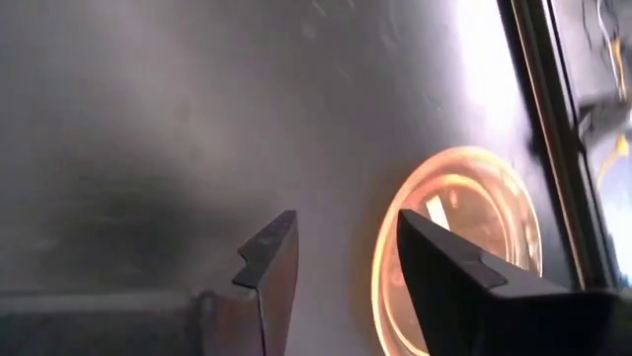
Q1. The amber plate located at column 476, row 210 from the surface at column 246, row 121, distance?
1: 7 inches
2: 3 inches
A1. 1: 7 inches

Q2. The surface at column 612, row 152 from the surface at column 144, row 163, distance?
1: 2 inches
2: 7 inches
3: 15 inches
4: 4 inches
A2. 3: 15 inches

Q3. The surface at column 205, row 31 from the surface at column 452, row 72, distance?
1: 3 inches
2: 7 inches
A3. 2: 7 inches

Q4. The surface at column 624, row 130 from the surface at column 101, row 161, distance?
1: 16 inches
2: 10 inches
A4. 1: 16 inches

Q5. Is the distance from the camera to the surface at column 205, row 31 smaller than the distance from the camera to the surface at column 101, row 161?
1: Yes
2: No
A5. 2: No

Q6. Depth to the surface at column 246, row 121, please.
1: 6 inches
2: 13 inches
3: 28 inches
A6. 1: 6 inches

